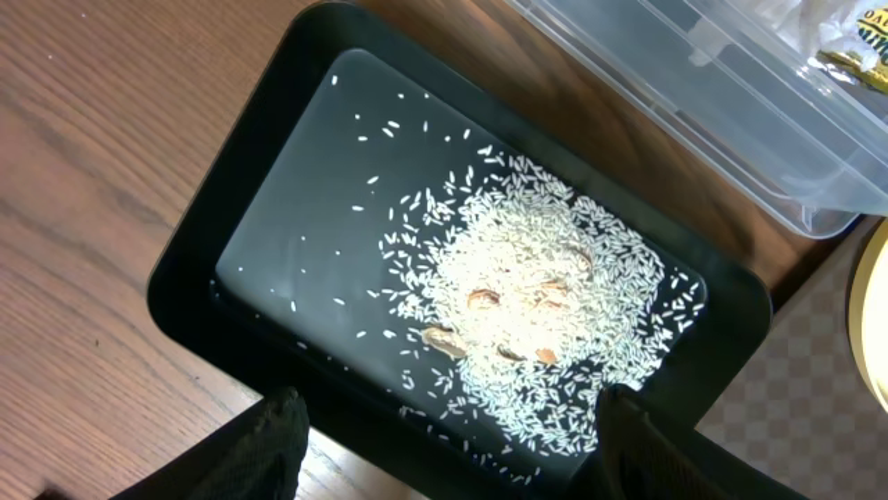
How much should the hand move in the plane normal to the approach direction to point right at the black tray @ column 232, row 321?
Left by 0.125m, down by 0.080m.

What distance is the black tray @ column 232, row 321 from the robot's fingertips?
Approximately 0.209m.

